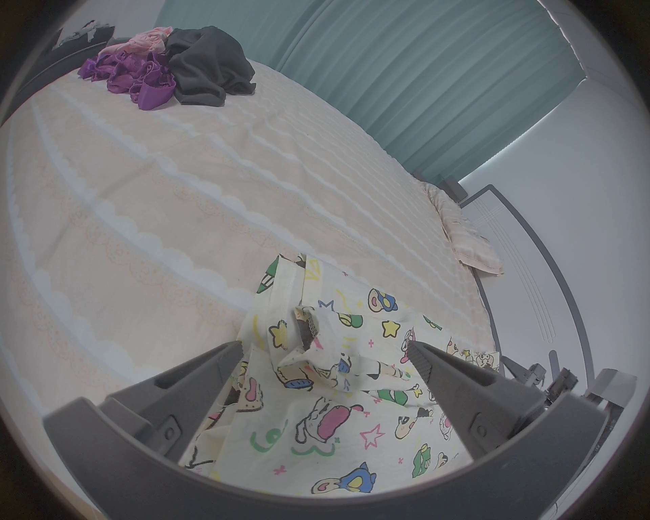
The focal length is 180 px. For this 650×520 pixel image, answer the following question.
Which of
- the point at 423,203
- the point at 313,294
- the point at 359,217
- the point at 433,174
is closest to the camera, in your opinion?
the point at 313,294

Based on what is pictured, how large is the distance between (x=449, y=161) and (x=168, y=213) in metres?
1.840

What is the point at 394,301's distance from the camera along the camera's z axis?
21.7cm

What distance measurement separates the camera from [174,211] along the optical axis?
0.117m

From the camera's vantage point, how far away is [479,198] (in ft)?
3.268

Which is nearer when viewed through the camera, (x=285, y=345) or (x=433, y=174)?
(x=285, y=345)

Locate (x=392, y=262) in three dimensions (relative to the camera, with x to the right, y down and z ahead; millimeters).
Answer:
(115, 4, 282)

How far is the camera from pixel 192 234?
12.0cm

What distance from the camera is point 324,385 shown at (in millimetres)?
111

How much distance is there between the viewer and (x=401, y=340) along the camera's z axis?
0.189m

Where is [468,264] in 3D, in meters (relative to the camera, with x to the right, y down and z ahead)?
(0.709, 0.021, 0.711)

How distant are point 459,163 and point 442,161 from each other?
0.573ft

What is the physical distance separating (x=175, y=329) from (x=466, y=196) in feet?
5.609

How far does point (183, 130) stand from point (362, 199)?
318 mm

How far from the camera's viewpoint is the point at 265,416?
0.247 ft

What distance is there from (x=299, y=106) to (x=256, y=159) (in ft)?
1.465

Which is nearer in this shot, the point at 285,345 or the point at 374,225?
the point at 285,345

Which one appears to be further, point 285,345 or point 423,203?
point 423,203

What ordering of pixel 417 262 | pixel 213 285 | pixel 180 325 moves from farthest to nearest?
pixel 417 262 > pixel 213 285 > pixel 180 325

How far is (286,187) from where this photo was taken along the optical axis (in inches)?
8.42

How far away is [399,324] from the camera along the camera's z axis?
0.188 metres

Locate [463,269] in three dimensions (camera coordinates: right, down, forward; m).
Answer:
(0.632, 0.044, 0.667)

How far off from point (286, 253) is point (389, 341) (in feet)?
0.492
